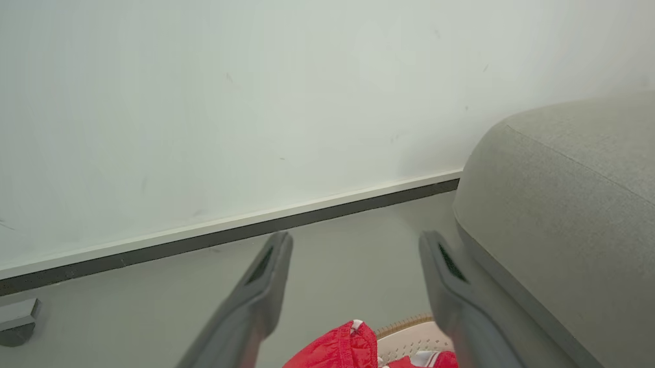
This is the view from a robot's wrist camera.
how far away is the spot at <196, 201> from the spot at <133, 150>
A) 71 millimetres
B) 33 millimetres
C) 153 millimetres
C) 153 millimetres
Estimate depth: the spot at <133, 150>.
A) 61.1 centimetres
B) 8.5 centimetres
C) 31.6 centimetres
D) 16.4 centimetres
A) 61.1 centimetres
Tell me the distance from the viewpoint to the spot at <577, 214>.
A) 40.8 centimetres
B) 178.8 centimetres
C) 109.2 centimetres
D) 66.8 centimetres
A) 40.8 centimetres
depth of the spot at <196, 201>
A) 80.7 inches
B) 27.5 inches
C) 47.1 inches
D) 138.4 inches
B) 27.5 inches
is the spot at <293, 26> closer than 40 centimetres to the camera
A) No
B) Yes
A) No
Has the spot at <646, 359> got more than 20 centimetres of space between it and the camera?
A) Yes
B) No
A) Yes
